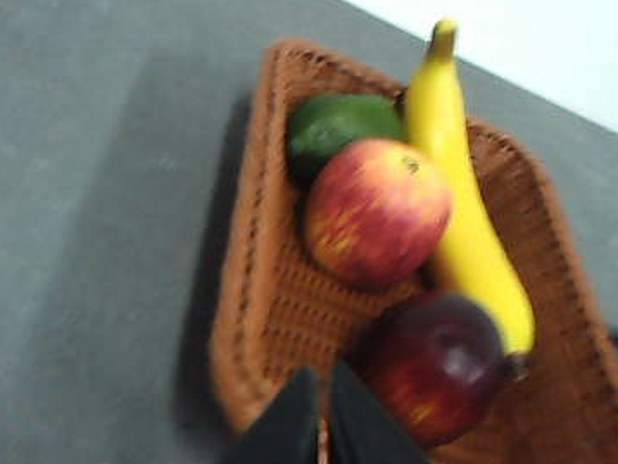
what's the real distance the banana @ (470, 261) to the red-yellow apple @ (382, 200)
70 mm
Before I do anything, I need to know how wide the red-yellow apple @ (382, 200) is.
66 mm
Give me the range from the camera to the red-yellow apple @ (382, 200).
363 mm
